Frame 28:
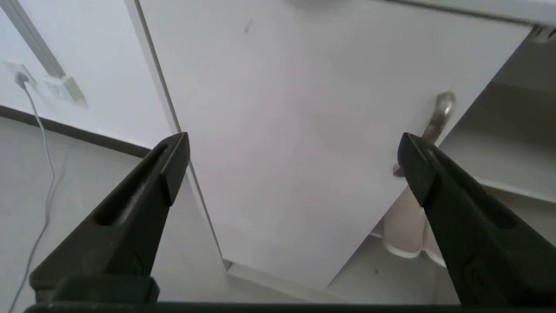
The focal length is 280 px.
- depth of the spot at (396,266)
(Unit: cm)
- 73.5 cm.
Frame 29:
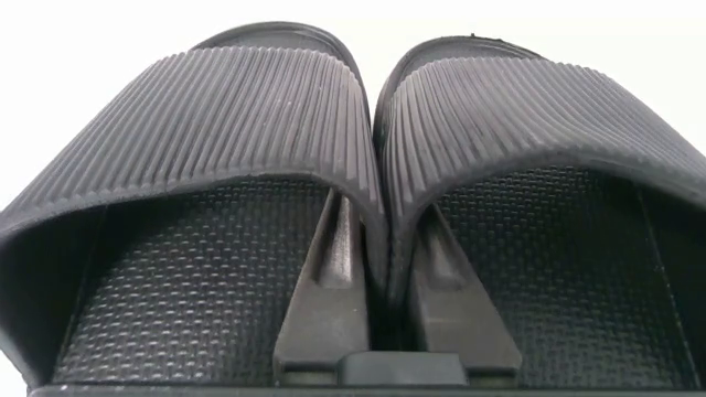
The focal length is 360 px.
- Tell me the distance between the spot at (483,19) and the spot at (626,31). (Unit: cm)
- 8.2 cm.
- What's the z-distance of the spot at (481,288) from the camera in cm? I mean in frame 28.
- 7.7 cm.
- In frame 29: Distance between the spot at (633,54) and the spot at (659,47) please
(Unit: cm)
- 1.5 cm.
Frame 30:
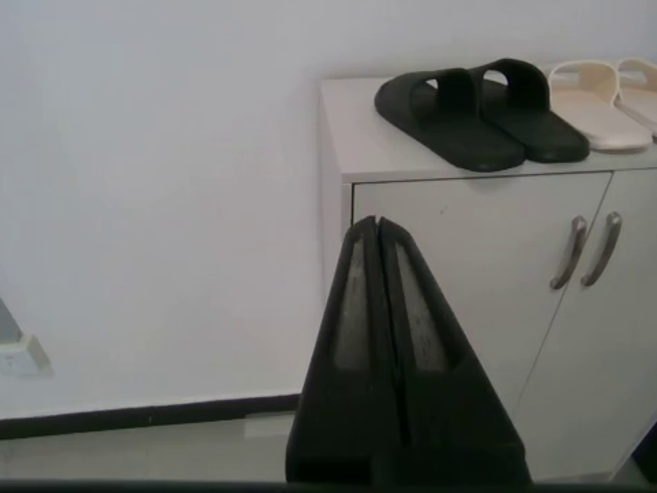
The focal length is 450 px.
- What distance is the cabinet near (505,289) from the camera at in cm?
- 52.3 cm.
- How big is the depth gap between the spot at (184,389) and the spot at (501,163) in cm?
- 61.0 cm.
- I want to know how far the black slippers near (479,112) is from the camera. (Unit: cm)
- 48.2 cm.
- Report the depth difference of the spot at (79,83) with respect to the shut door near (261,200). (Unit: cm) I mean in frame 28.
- 40.6 cm.
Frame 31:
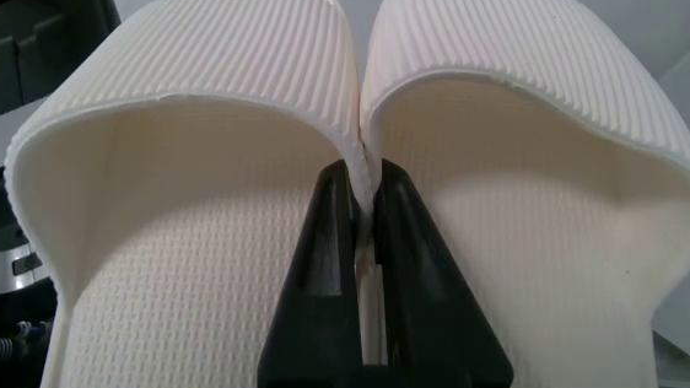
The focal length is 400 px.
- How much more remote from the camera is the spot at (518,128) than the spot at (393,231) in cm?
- 4.1 cm.
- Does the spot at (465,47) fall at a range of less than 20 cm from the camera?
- Yes.
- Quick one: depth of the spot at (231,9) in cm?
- 13.6 cm.
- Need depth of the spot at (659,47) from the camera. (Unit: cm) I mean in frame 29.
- 20.7 cm.
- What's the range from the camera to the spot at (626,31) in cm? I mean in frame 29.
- 21.1 cm.
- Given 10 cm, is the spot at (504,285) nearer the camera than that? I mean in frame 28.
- Yes.
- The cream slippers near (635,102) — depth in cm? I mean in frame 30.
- 51.6 cm.
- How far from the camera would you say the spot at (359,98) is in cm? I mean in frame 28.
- 23.4 cm.
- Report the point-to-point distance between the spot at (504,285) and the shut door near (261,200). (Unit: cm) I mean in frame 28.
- 35.6 cm.
